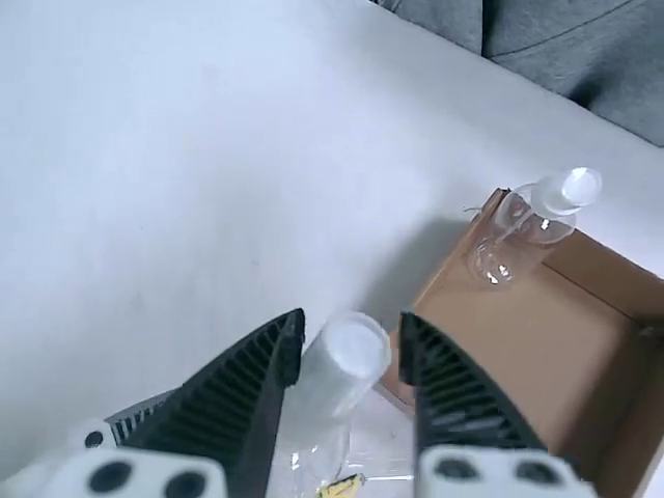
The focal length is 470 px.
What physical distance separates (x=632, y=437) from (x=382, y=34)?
36.3 centimetres

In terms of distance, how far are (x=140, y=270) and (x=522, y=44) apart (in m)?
0.35

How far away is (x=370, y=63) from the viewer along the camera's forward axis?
40.9cm

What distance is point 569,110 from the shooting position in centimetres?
39.1

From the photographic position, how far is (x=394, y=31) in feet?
1.39

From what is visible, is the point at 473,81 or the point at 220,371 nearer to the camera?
the point at 220,371

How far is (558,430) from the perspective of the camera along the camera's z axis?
296 mm

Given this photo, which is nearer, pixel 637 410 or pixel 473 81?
pixel 637 410

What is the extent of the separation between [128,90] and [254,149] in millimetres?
123

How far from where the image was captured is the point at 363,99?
0.39 m

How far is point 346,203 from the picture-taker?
1.171 feet

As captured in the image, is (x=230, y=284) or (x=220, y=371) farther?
(x=230, y=284)

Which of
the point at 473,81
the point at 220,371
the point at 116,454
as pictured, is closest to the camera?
the point at 116,454

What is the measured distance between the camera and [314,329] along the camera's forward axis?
1.059ft

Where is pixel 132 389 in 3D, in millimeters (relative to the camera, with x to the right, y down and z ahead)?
(-136, 91, 306)

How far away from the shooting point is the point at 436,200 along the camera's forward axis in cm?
35.8

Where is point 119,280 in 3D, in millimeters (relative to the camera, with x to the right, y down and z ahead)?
(-157, 22, 333)

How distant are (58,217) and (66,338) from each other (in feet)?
0.31

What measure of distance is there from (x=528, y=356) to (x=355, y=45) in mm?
295

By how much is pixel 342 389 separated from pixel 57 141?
0.35m

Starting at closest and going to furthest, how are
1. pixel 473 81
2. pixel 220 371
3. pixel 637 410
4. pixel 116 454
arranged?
1. pixel 116 454
2. pixel 220 371
3. pixel 637 410
4. pixel 473 81

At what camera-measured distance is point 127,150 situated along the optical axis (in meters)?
0.37

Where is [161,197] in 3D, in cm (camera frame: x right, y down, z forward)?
(-13.7, -3.9, 35.7)
